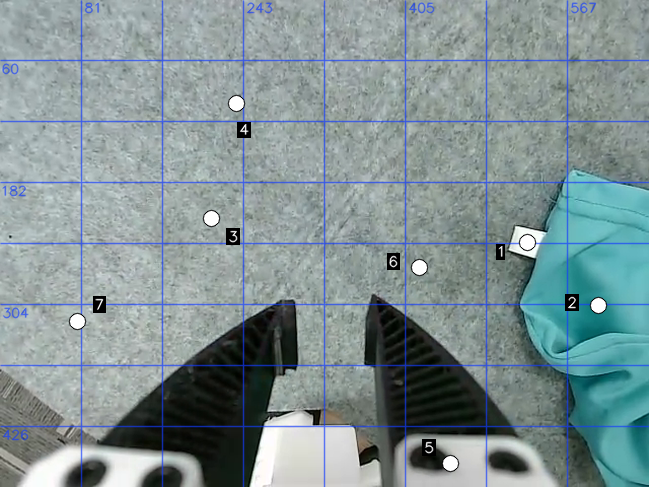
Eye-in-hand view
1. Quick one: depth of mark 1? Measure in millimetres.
238 mm.
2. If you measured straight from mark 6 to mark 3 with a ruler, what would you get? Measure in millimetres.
115 mm.
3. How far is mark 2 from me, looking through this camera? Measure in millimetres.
227 mm.
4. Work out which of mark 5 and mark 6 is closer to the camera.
Mark 5.
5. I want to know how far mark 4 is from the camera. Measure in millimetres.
232 mm.
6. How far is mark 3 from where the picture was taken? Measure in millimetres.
246 mm.
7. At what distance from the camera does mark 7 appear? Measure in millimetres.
260 mm.
